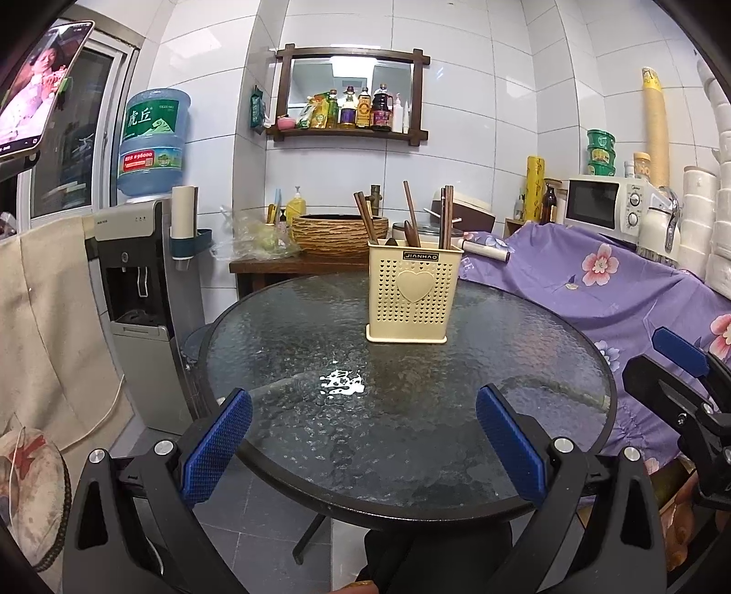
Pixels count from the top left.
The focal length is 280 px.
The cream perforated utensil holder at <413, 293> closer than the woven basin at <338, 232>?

Yes.

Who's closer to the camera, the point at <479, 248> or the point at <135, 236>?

point at <135, 236>

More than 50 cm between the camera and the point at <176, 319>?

Yes.

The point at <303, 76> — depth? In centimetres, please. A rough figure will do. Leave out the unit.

104

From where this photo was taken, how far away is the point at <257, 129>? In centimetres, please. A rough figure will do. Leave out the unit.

92

